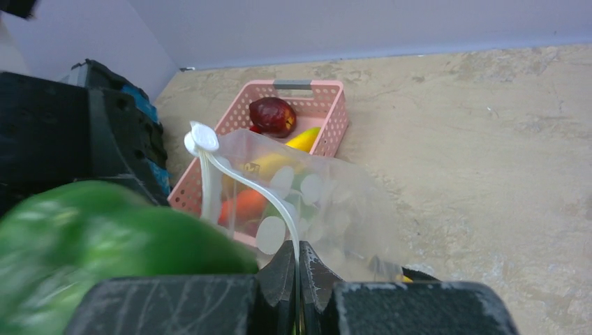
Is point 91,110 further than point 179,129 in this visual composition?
No

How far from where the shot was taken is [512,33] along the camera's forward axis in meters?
0.52

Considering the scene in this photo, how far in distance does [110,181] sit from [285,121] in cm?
40.7

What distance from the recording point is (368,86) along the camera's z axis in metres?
0.59

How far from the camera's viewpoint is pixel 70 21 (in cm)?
67.8

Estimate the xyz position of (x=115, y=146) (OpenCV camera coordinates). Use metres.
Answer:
(-0.098, -0.013, 0.159)

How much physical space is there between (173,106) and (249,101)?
31.8 cm

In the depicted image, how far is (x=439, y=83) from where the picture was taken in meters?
0.53

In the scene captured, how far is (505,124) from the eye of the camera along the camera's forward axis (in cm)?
44.5

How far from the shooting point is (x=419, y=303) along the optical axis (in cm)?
3.2

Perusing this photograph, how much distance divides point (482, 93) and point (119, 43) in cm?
84.4

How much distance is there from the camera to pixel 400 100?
0.54 metres

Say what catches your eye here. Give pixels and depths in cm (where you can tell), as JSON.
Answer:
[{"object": "dark red fruit", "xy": [272, 115], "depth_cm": 54.1}, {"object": "whitish zipper", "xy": [244, 180]}]

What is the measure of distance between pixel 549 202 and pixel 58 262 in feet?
1.53

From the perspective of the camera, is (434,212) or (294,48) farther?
(294,48)

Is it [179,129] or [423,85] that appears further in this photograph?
[179,129]

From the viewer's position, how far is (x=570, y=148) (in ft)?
1.29

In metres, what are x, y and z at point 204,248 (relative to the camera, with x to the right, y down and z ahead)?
(-0.024, 0.019, 0.076)
